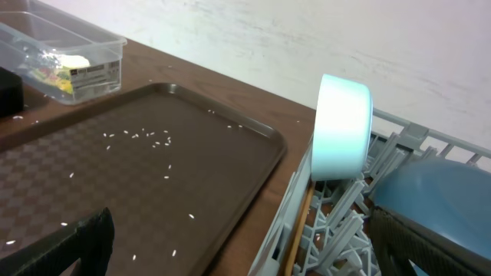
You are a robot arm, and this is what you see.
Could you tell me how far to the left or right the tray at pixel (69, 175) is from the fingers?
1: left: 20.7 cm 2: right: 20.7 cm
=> 1
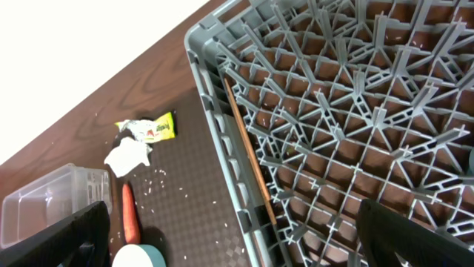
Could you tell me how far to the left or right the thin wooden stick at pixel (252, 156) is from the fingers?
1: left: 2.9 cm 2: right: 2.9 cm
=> 2
